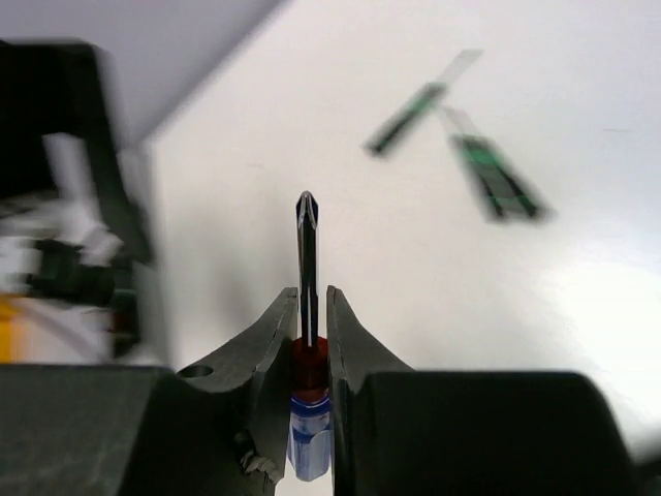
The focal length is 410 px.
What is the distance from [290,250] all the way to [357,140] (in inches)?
5.91

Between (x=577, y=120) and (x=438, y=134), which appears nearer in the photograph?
(x=577, y=120)

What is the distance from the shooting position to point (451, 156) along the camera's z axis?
1.288 ft

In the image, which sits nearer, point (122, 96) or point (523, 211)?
point (523, 211)

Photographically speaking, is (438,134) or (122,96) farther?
(122,96)

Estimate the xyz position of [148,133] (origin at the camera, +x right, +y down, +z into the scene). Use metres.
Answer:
(-0.353, -0.233, 0.777)

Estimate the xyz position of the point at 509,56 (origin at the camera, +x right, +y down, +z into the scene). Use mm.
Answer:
(174, -192, 389)

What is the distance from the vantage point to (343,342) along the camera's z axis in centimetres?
9.4

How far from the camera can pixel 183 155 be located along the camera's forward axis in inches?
26.75

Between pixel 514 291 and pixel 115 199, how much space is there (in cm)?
29.4

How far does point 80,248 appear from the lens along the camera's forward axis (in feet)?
1.84

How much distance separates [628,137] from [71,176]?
2.967ft

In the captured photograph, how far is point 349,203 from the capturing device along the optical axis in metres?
0.45

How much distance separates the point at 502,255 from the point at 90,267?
54.0cm

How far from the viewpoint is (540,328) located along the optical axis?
0.31m

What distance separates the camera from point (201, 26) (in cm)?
65.5

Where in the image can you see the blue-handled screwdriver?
[307, 243]

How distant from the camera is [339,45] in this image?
0.54 m
